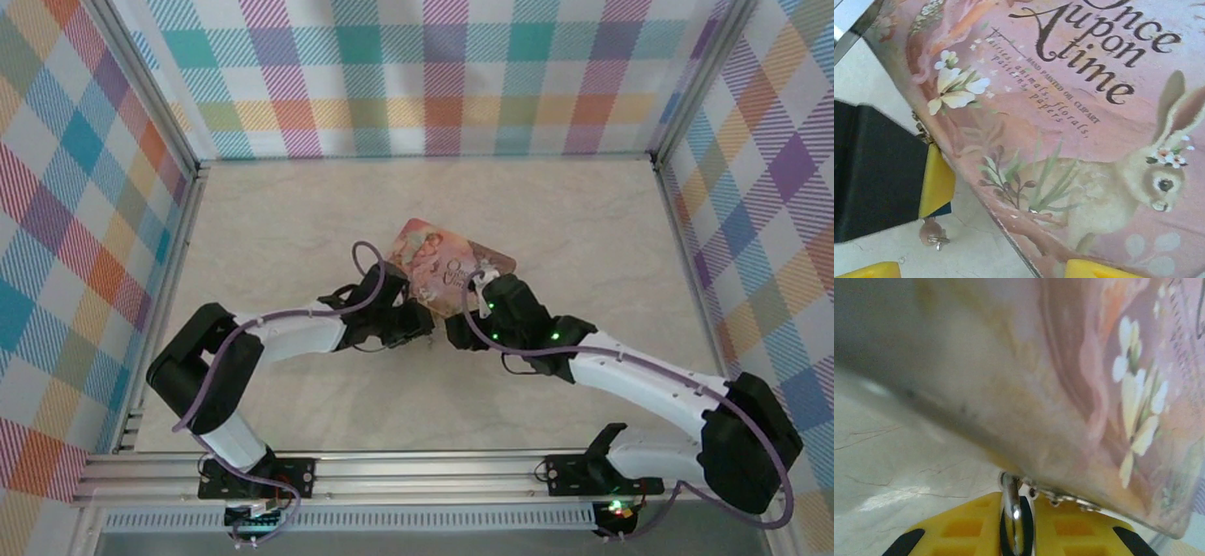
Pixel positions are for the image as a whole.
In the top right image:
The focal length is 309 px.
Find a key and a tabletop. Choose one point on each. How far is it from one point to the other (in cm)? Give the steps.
Key: at (934, 233), depth ≈ 22.2 cm
Tabletop: at (989, 231), depth ≈ 21.3 cm
Gap in the image plane ≈ 3.9 cm
Depth gap = 22.2 - 21.3 = 0.9 cm
Distance = sqrt(gap in the image plane^2 + depth gap^2) = sqrt(3.9^2 + 0.9^2) = 4.0 cm
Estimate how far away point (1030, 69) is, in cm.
14.3
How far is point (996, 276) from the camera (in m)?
0.203
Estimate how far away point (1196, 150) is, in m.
0.110
